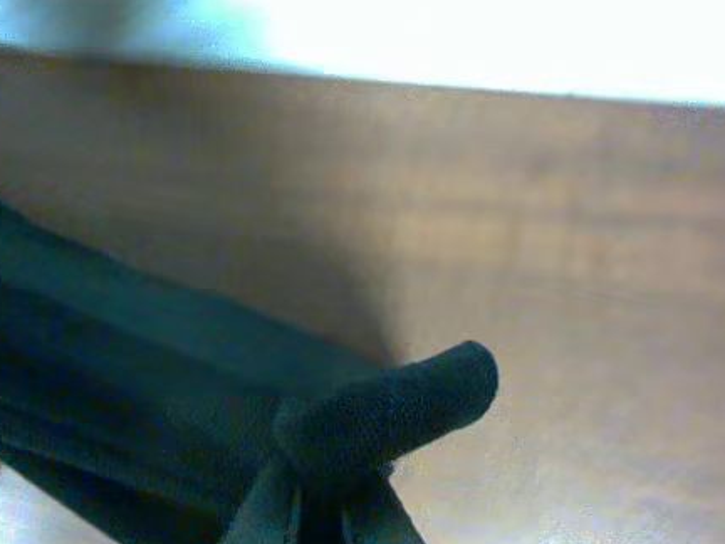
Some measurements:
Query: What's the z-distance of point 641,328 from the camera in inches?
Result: 15.4 inches
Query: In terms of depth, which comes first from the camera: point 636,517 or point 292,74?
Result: point 636,517
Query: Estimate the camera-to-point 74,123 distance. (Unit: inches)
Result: 18.5 inches
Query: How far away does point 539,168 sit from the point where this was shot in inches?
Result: 16.8 inches
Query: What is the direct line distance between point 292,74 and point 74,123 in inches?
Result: 8.0 inches
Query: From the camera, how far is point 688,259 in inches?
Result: 15.8 inches
